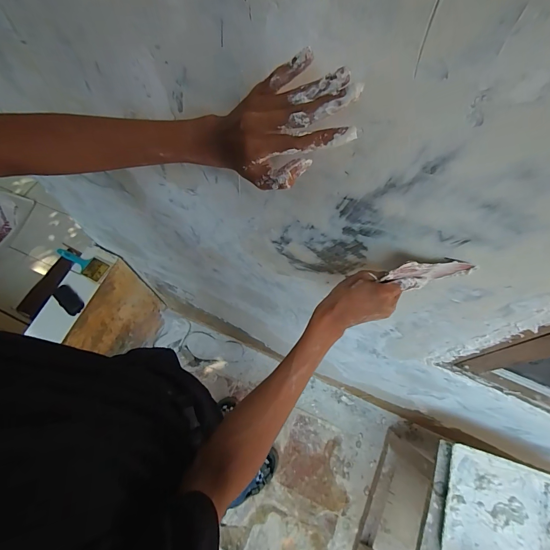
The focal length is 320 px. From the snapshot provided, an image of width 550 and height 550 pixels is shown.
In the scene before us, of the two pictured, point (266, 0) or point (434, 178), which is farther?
point (434, 178)

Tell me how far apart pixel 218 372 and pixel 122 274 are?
65.0 cm

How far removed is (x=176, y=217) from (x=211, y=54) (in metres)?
0.40

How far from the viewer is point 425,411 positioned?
117.9cm

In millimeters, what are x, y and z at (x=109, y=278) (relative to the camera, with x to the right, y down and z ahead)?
(-568, 14, 1098)

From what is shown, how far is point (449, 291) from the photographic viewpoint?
48.7 cm

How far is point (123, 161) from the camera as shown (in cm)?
37.0

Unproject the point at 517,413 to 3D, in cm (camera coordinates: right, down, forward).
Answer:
(61.4, 35.1, 81.4)

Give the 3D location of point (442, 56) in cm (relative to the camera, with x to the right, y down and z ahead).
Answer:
(12.4, -16.2, 23.7)

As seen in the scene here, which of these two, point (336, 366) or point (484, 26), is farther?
point (336, 366)

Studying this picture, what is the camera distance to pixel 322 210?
449 mm

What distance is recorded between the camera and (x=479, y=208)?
0.34 m

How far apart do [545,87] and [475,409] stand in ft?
3.07

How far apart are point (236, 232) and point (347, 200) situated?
266 millimetres

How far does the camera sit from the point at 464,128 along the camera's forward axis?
27.5 cm

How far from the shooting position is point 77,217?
3.192 feet

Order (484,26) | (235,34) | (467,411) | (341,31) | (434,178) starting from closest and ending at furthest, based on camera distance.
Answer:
(484,26) → (341,31) → (235,34) → (434,178) → (467,411)

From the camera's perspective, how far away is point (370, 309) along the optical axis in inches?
17.11

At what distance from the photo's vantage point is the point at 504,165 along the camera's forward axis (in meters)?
0.29

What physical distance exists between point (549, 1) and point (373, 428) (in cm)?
151.4

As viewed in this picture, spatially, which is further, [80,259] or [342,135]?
[80,259]

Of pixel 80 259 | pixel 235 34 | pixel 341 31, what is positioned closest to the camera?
pixel 341 31

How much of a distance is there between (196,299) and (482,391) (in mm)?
919
